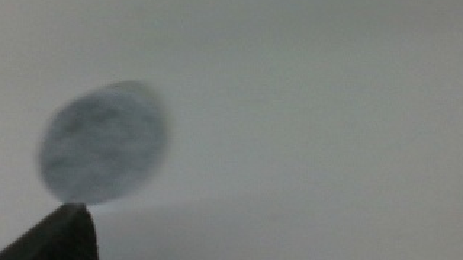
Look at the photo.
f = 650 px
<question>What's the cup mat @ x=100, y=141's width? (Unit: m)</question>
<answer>approx. 0.097 meters</answer>
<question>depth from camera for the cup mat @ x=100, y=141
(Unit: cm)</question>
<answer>approx. 45.5 centimeters</answer>
